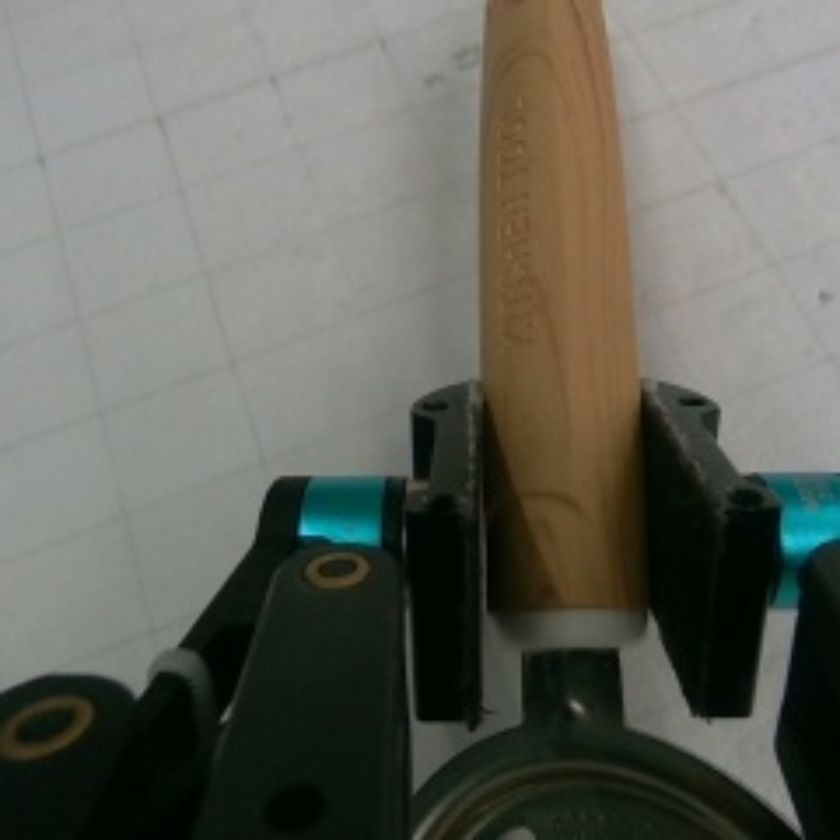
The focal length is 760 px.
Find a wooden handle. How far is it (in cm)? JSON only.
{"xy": [558, 365], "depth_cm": 8.7}
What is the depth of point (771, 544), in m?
0.070
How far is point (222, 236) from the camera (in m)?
0.142
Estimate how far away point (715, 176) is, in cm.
14.1
